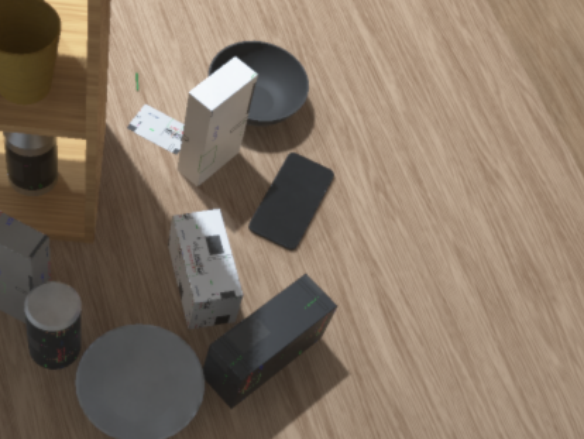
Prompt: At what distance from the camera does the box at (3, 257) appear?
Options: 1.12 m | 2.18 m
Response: 1.12 m

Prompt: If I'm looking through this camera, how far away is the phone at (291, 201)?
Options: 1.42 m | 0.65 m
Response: 1.42 m

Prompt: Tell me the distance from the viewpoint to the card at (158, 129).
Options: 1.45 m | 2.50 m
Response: 1.45 m

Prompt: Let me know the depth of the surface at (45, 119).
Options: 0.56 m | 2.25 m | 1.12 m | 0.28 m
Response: 1.12 m

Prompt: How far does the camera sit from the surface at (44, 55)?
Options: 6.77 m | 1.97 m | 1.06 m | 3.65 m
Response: 1.06 m

